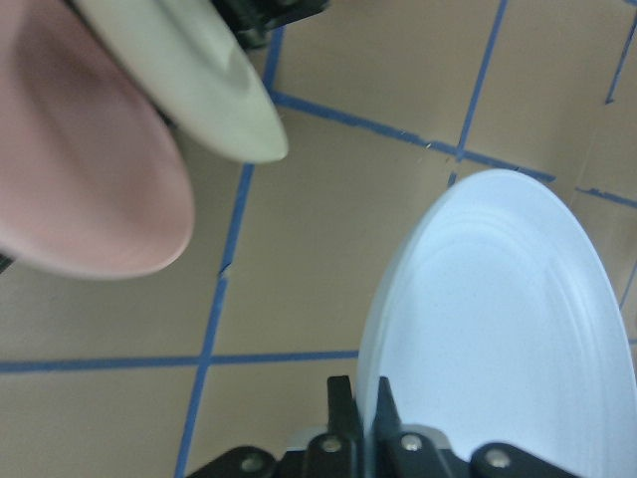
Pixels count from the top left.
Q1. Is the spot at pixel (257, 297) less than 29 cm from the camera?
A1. No.

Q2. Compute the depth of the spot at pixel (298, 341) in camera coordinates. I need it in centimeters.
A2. 42.2 cm.

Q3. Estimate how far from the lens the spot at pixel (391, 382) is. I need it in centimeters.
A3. 17.9 cm.

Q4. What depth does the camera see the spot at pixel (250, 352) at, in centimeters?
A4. 40.0 cm.

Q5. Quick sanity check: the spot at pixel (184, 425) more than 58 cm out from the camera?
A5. No.

